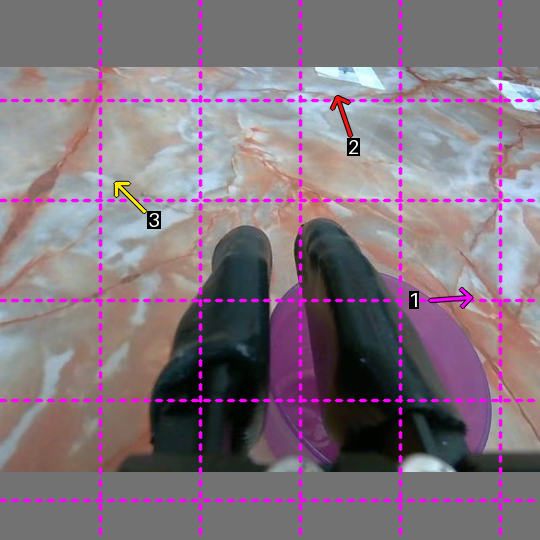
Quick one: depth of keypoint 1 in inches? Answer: 9.8
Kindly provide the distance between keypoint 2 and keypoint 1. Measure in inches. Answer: 12.3
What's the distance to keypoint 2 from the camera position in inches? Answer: 17.2
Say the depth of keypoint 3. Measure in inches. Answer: 10.8
